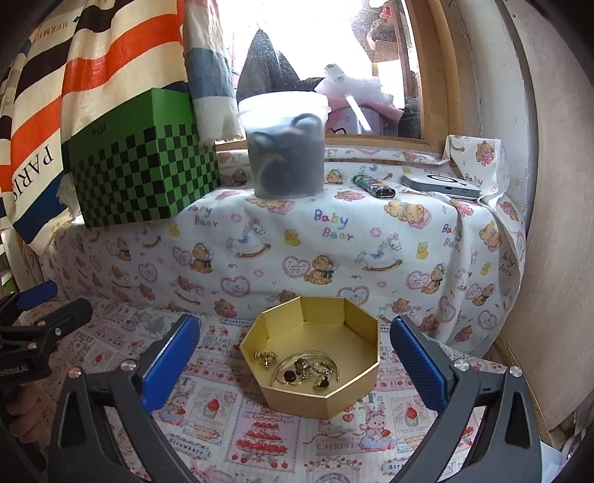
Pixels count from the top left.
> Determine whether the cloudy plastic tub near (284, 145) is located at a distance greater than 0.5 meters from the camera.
no
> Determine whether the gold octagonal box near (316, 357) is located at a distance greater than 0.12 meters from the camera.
yes
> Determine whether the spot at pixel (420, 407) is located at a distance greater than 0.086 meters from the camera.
yes
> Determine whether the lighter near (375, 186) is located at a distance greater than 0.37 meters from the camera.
no
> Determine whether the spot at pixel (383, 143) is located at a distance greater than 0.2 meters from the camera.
yes
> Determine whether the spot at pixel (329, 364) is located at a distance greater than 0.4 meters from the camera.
no
